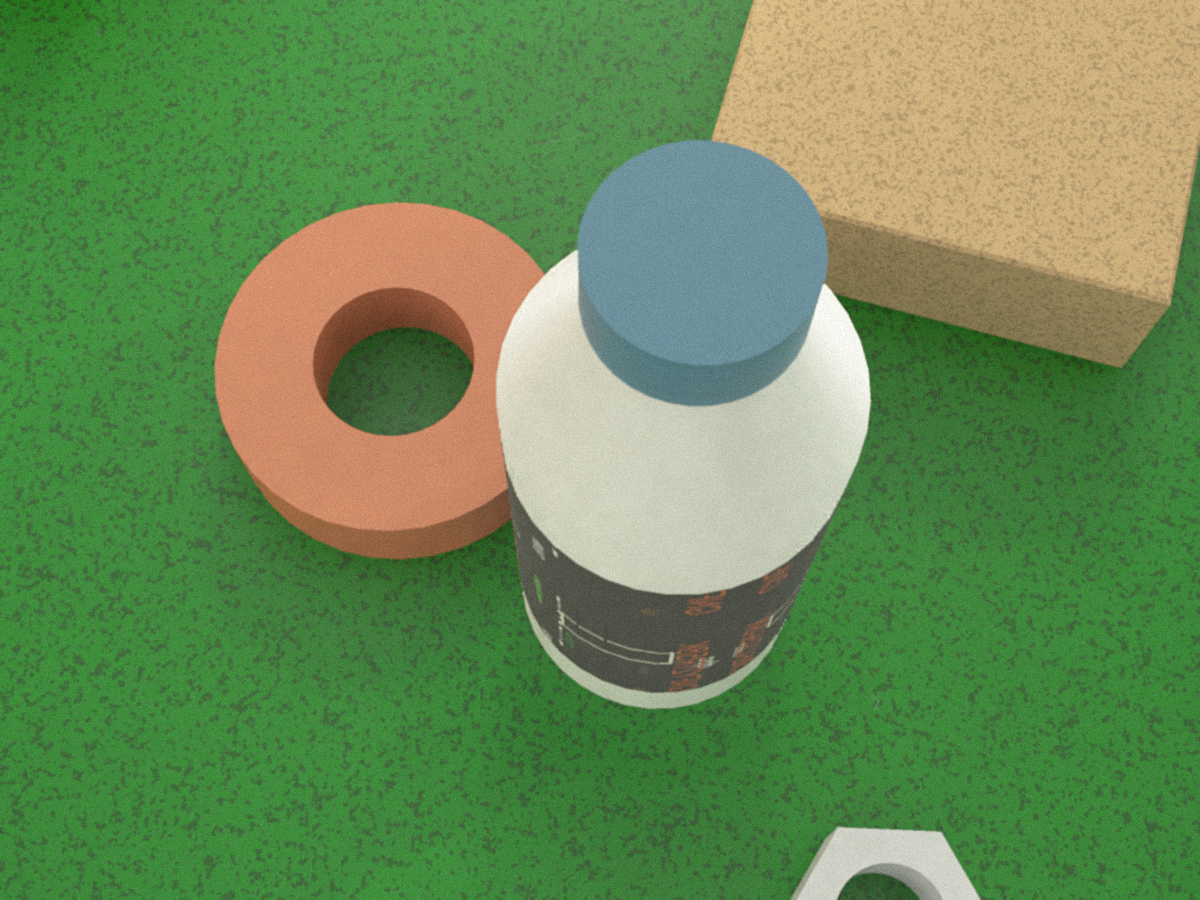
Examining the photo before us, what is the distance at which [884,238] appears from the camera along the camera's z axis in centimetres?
32.3

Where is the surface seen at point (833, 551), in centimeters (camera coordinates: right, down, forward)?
(4.7, 2.0, 33.1)

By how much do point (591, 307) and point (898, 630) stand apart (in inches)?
6.02

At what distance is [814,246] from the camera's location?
19.6cm

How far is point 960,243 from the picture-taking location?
1.046 feet

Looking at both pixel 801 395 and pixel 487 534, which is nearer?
pixel 801 395

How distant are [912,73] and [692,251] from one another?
0.508 feet

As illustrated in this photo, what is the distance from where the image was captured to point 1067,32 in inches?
13.22

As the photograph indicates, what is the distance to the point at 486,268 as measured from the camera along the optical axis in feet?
1.087

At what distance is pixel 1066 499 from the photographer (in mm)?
335

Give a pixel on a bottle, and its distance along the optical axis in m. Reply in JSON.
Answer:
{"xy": [678, 424], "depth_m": 0.209}

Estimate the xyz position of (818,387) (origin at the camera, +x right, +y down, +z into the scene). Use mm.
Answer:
(29, -8, 218)

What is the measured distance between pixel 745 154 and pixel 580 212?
0.521 feet

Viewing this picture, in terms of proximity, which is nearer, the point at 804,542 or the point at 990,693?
the point at 804,542

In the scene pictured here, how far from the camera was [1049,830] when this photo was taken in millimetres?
312

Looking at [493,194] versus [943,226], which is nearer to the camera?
[943,226]

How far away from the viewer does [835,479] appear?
0.752 ft

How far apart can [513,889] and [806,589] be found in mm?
82
